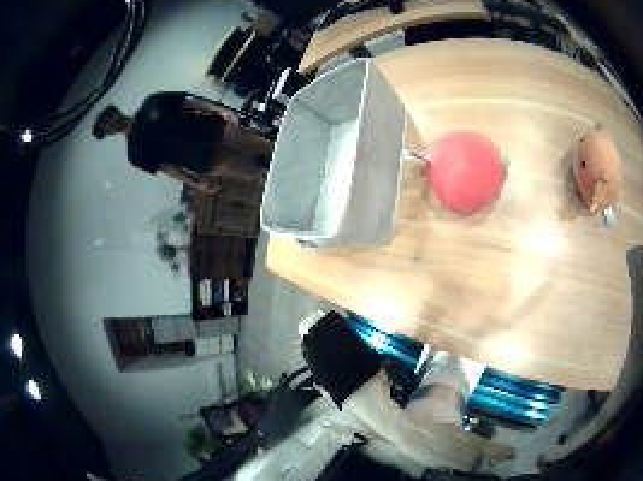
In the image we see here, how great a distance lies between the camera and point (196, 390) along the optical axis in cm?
221.7

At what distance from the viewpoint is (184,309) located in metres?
2.121

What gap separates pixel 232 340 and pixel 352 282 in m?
3.441

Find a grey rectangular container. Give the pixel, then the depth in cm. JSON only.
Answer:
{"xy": [338, 155], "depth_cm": 46.4}

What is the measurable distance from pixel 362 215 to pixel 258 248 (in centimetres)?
236.8

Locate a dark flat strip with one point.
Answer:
(639, 294)

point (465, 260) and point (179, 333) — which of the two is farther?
point (179, 333)

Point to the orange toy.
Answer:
(593, 167)

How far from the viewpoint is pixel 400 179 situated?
0.342 metres

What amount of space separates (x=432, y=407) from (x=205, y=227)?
94.34 inches

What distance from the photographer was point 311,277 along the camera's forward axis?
498 mm

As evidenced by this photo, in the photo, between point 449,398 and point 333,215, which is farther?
point 333,215

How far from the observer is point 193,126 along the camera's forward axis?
761 millimetres

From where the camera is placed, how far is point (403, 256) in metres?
0.327

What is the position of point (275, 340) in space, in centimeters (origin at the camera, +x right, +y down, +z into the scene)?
(-57.5, 120.8, 200.7)

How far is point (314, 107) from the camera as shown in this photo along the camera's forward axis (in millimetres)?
412

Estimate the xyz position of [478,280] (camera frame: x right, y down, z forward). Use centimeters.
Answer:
(25.0, 6.1, 22.6)

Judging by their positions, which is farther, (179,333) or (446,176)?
(179,333)

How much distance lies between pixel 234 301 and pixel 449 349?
2846 mm

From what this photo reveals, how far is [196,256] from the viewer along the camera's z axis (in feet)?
6.548

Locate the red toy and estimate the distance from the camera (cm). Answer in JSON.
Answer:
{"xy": [463, 171], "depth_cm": 18.9}
